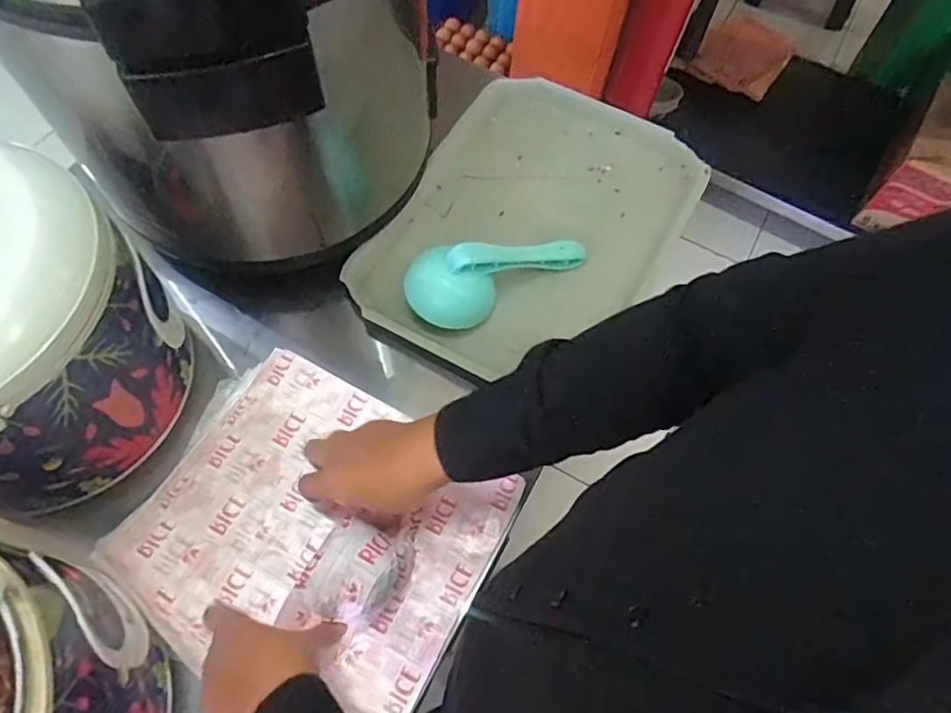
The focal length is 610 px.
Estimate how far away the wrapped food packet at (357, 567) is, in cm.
51.8
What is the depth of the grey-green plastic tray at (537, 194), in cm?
70.2
